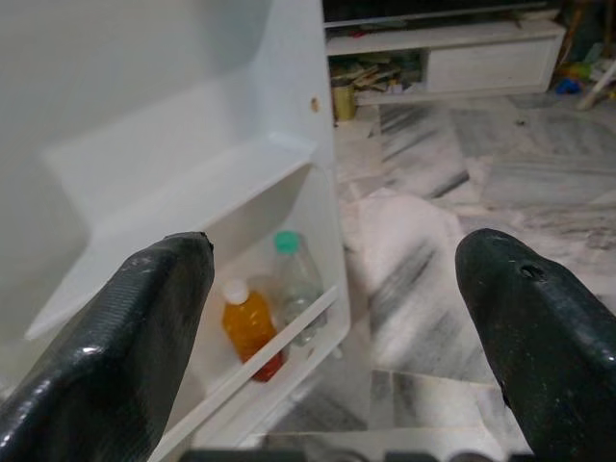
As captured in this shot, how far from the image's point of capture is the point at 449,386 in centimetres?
84.5

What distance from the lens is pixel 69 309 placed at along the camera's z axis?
0.303 meters

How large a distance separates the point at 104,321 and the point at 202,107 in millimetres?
361

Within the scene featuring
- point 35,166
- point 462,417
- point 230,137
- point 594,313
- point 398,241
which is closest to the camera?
point 594,313

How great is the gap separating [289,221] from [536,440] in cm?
44.8

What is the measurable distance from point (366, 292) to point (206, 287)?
980 mm

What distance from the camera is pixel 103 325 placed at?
2.34 inches

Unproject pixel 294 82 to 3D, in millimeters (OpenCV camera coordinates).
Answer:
(-18, -146, 386)

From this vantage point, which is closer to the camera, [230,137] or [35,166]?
[35,166]

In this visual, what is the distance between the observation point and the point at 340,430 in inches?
31.49

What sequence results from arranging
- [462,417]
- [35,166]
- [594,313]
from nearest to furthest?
[594,313], [35,166], [462,417]

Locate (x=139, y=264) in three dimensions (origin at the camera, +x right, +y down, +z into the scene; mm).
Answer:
(-33, 6, 74)

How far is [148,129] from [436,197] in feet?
3.700

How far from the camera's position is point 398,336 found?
0.945 metres

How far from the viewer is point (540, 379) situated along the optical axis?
0.068 m

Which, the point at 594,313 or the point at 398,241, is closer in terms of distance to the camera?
the point at 594,313

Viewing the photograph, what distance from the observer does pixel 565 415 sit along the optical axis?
0.063 metres

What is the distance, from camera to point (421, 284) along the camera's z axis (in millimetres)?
1053

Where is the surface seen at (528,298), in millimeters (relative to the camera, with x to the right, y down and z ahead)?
(39, 12, 71)

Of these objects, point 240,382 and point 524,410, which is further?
point 240,382

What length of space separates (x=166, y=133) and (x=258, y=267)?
8.22 inches

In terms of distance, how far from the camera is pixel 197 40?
352 millimetres

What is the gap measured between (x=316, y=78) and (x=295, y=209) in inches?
6.82
